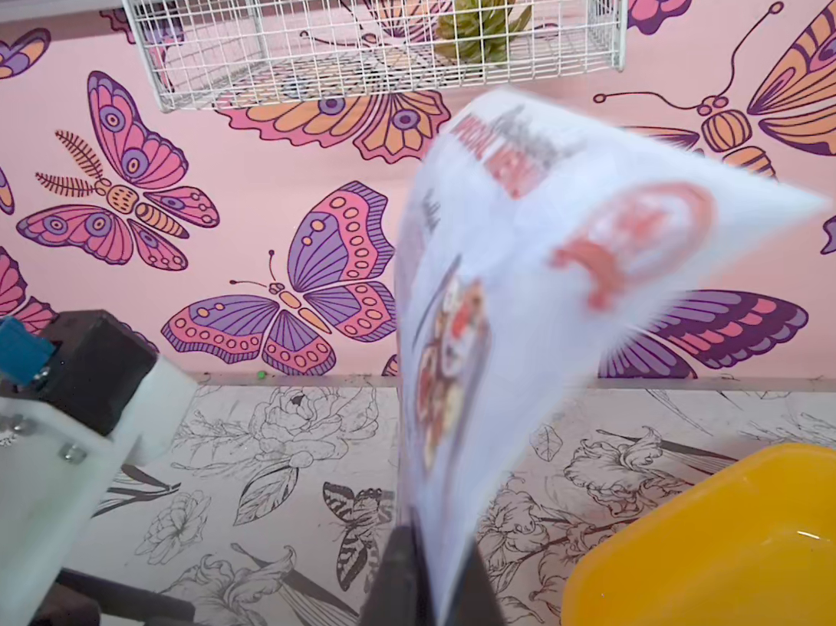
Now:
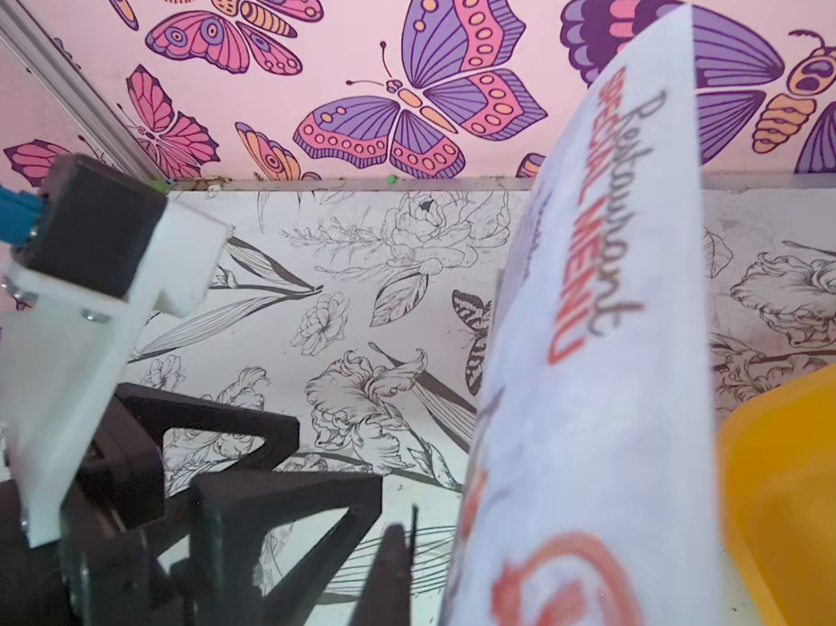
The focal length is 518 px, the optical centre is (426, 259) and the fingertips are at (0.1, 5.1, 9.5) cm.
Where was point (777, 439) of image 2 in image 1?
[610, 591]
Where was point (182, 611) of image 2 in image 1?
out of view
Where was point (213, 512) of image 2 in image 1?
out of view
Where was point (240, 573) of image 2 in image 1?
out of view
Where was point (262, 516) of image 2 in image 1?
out of view
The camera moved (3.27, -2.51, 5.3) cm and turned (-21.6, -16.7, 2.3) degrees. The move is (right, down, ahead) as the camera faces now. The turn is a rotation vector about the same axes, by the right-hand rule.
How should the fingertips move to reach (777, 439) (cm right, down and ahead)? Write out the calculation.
Match in image 1: (610, 591)
Lens distortion: small, but non-square pixels can throw off triangulation
Depth ≈ 27.3 cm
Right of the camera ≈ 18.5 cm
Down from the camera ≈ 8.9 cm
From the fingertips = (right, down, depth) - fingertips = (18.5, 8.9, 27.3) - (0.1, 5.1, 9.5) = (18.4, 3.8, 17.8) cm
Would closing now pinch that exact spot? no
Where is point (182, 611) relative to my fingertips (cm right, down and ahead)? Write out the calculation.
Match in image 1: out of view, so can't triangulate
Depth ≈ 13.3 cm
Right of the camera ≈ -6.3 cm
Down from the camera ≈ 8.5 cm
From the fingertips = (right, down, depth) - fingertips = (-6.3, 8.5, 13.3) - (0.1, 5.1, 9.5) = (-6.4, 3.4, 3.8) cm
Would closing now pinch that exact spot? no
